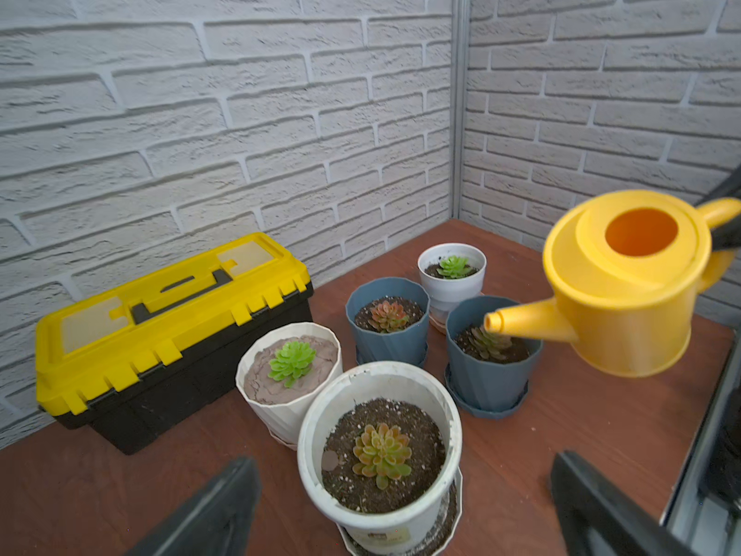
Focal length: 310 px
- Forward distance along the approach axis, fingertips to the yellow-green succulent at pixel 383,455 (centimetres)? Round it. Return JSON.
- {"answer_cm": 15}
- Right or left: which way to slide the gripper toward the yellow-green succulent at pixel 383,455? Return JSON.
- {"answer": "left"}
